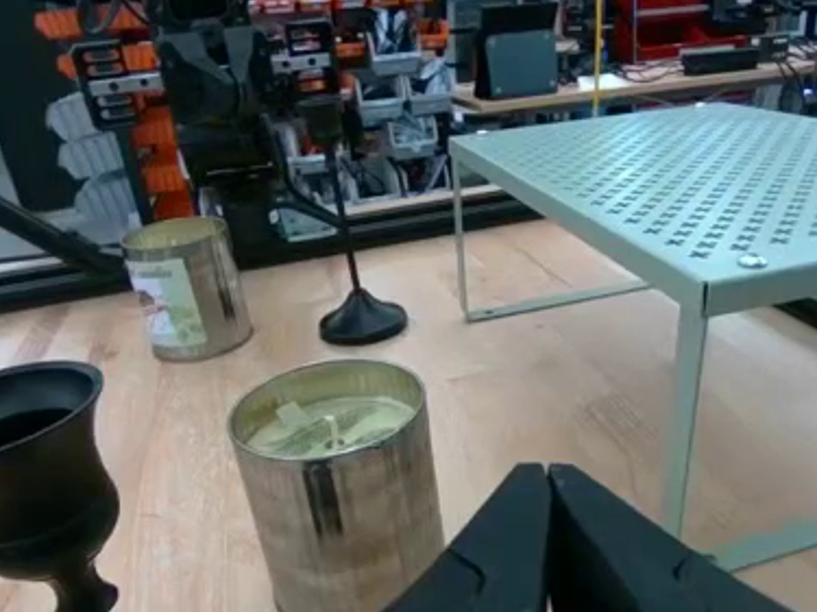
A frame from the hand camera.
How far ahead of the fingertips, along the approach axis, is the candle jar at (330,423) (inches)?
6.5in from the fingertips.
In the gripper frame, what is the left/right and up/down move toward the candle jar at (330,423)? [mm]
To center the candle jar at (330,423) on the tool axis, the gripper moves 68mm left and 65mm down.
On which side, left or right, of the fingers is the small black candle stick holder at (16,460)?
Pretty sure it's left.
